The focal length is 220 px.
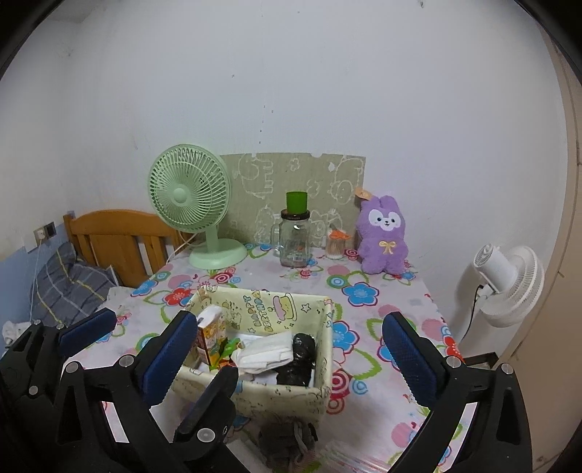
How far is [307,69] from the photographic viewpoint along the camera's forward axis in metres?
0.476

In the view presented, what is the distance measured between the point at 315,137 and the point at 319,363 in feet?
1.813

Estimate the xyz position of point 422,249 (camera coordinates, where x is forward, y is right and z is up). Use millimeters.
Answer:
(643, 436, 1)

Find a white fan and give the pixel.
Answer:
(509,284)

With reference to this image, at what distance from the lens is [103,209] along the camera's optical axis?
751 mm

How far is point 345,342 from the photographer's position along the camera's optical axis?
34.0 centimetres

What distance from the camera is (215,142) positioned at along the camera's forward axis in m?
0.600

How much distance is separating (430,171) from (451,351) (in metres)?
0.502

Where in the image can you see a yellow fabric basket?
(265,309)

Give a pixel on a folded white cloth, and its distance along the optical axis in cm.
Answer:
(267, 351), 24.5 cm

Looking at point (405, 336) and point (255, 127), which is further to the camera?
point (255, 127)

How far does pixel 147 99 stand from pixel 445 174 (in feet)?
3.363

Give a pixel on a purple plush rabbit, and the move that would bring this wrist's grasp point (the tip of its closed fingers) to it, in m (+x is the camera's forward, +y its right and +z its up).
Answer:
(382, 238), offset (0.394, 0.230, 0.062)

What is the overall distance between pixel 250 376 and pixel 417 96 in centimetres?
76.4

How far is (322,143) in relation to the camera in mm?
567

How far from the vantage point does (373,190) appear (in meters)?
0.599

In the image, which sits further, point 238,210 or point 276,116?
point 238,210

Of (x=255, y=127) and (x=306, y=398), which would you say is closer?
(x=306, y=398)

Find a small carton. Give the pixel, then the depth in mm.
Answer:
(209,340), 245 mm

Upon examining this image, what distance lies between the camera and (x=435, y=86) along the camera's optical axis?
1.390 feet

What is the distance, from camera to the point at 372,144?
54.6 centimetres

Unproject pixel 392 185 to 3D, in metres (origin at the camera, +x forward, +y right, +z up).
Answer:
(0.583, 0.299, 0.184)
